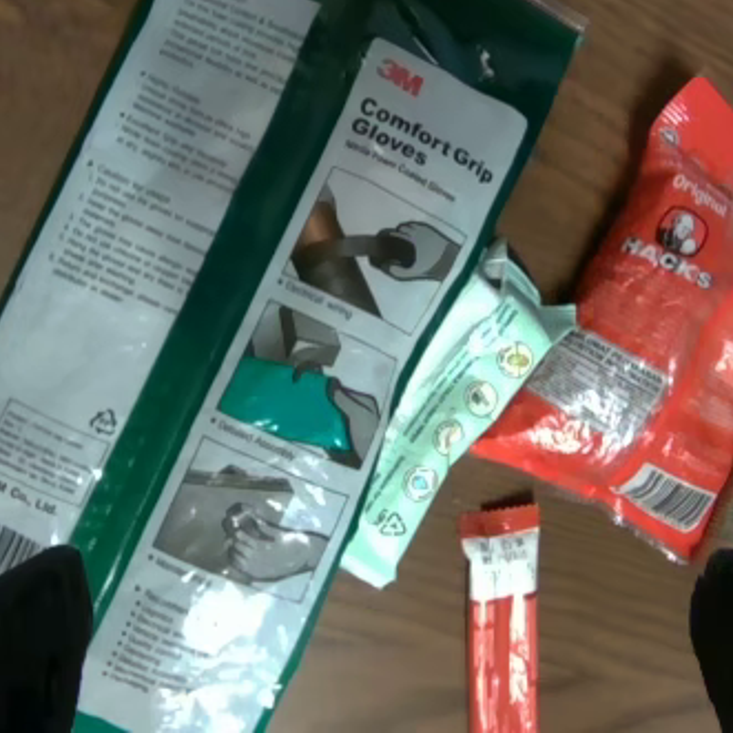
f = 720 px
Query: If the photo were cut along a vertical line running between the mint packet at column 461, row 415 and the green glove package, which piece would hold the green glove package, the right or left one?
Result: left
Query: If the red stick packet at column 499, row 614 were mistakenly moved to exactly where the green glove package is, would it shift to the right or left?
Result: left
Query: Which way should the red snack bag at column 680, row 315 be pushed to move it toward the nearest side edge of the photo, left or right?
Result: right
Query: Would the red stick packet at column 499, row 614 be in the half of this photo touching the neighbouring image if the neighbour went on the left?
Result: no
